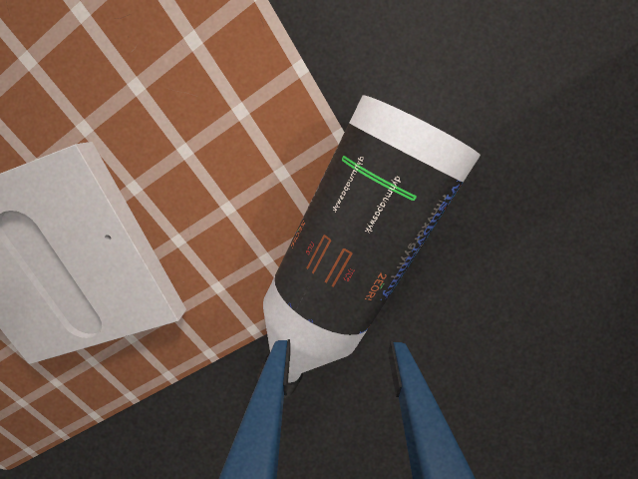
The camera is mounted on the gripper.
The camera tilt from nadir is 22 deg.
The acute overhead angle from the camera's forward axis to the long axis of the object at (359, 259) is 23 deg.
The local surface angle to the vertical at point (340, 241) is 65 deg.
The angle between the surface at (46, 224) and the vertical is 90 deg.
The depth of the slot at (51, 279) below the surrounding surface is 5 mm.
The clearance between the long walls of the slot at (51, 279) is 31 mm.
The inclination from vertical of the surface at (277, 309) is 40 deg.
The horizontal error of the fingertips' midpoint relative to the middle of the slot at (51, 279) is 203 mm.
